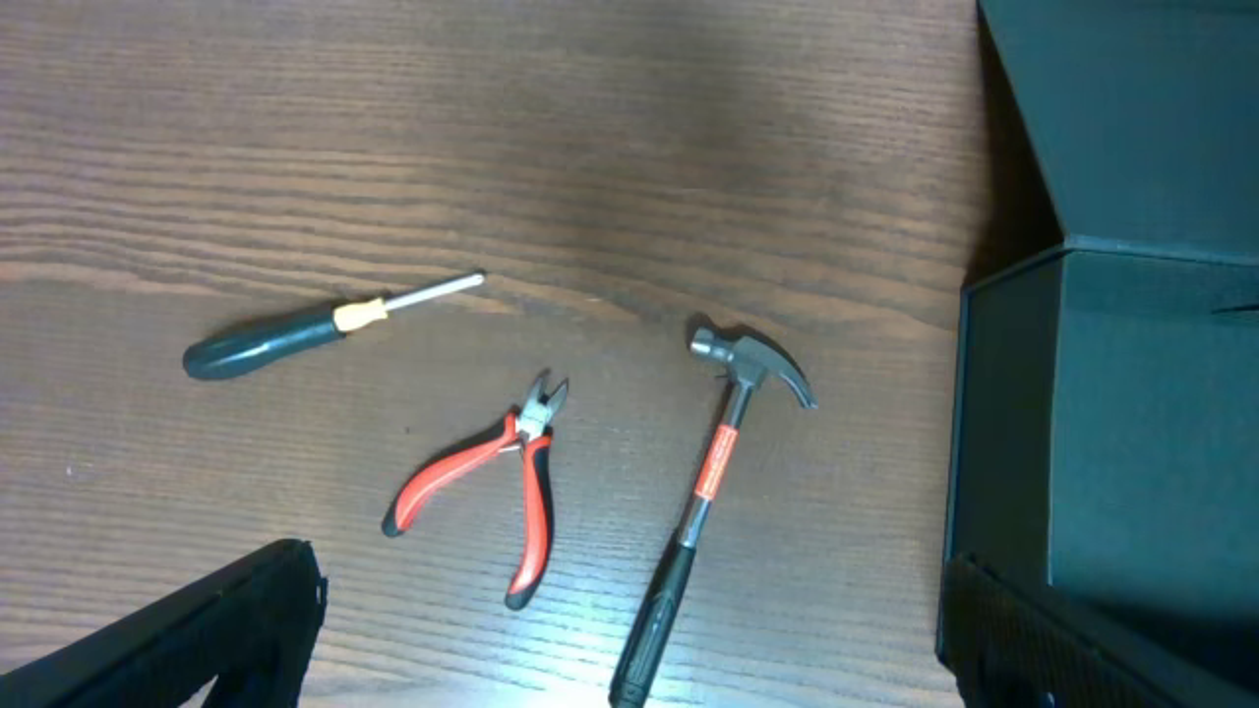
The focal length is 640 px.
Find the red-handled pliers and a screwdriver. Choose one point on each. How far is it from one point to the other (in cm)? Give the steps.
Red-handled pliers: at (522, 429), depth ≈ 30.8 cm
Screwdriver: at (250, 345), depth ≈ 30.7 cm
Difference in the image plane ≈ 13.8 cm
Depth difference = 30.8 − 30.7 = 0.1 cm
Straight-line distance = √(difference in the image plane² + depth difference²) = √(13.8² + 0.1²) = 13.8 cm
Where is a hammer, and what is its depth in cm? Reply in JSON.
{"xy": [750, 356], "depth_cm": 30.8}
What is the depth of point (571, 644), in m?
0.30
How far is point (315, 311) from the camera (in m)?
0.33
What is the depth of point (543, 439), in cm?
30.8
